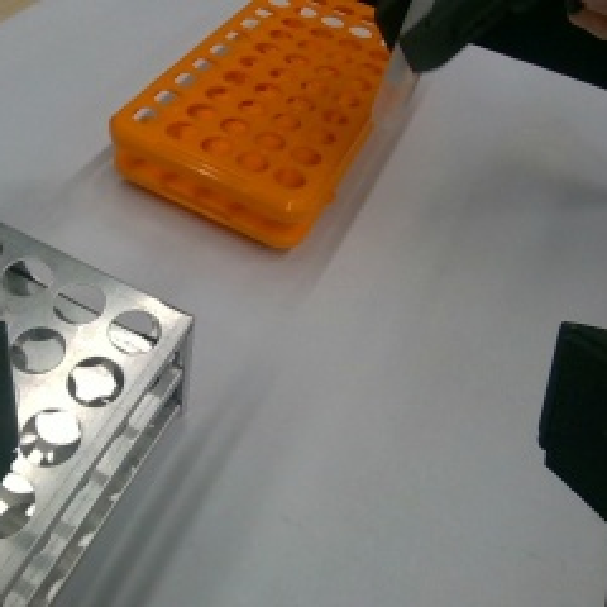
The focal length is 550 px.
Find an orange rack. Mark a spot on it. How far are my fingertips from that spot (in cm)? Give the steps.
Where the fingertips would meet: at (274, 339), depth ≈ 11.4 cm
Orange rack: at (241, 132), depth ≈ 31.5 cm
Ahead = object depth - fingertip depth = 31.5 - 11.4 = 20.1 cm
Right of the fingertips ≈ -0.2 cm
Down from the fingertips ≈ -10.5 cm
Total distance = √(ahead² + right² + down²) = √(20.1² + (-0.2)² + (-10.5)²) = 22.7 cm
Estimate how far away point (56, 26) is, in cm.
44.3
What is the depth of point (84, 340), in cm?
19.1
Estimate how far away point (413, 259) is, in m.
0.335
